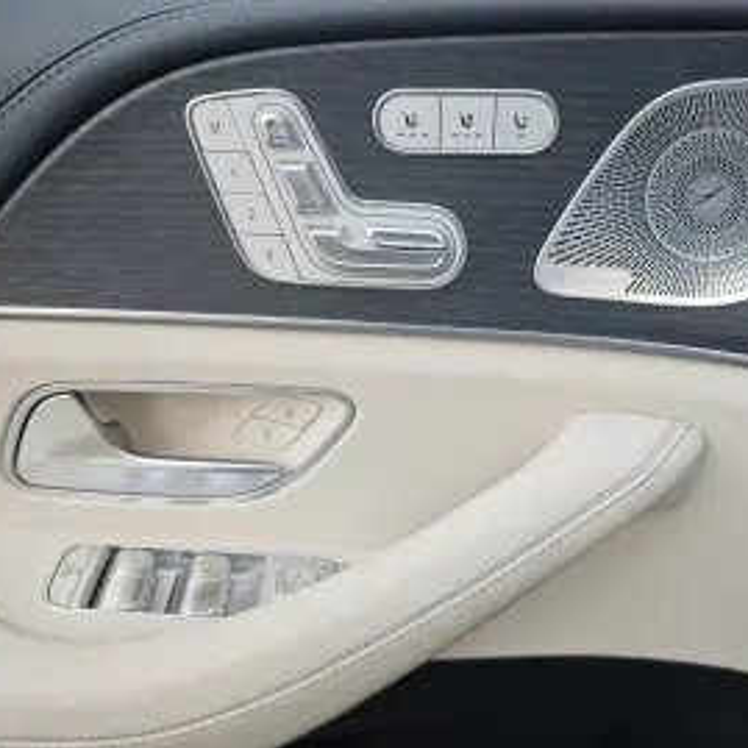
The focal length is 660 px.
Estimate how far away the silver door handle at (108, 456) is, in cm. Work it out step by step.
Opposite edges: (16, 444), (284, 473)
Actual size ≈ 15.8 cm
Size in pixels = √((284 − 16)² + (473 − 444)²) = 270 px
Depth = focal length × actual size ÷ size in pixels = 660 × 15.8 ÷ 270 = 38.6 cm
